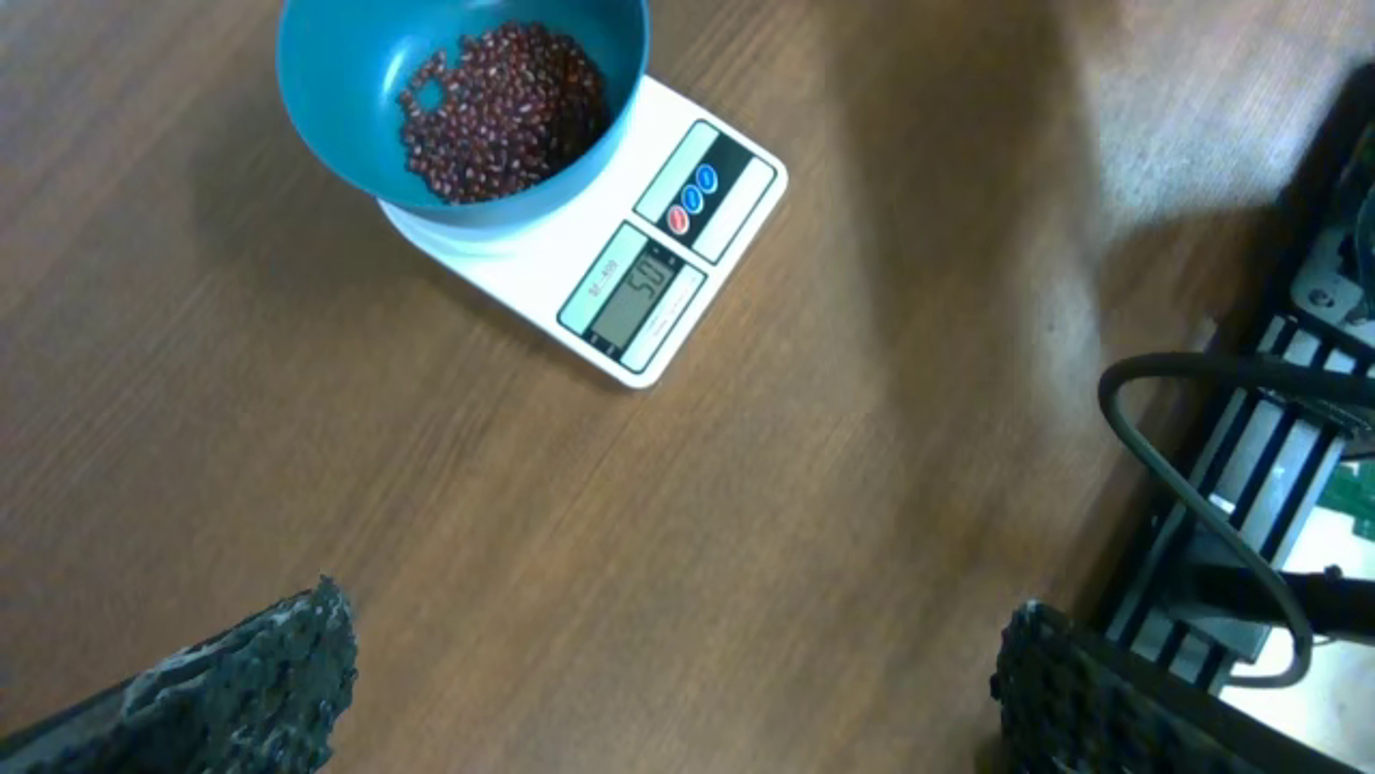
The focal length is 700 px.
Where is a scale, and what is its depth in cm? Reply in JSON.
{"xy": [609, 271], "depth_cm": 37.9}
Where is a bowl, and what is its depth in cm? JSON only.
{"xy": [355, 44], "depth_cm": 34.9}
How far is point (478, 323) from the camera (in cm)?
39.5
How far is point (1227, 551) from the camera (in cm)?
34.5
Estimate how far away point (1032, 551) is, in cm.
37.1
